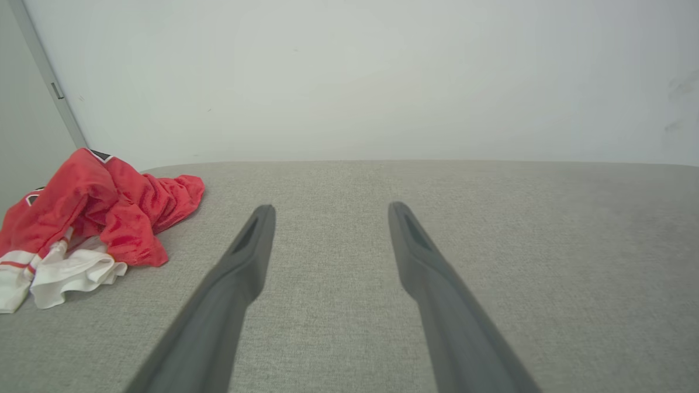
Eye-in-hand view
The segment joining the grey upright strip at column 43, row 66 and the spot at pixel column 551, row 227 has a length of 98.4 cm.
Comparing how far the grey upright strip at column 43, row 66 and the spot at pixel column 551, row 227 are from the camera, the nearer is the spot at pixel column 551, row 227.
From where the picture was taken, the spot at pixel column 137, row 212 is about 27.2 cm away.
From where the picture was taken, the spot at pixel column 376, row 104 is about 62.9 cm away.
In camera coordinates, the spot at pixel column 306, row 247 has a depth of 29.1 cm.
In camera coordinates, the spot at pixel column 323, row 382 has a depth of 18.9 cm.
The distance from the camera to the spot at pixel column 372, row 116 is 64.1 cm.
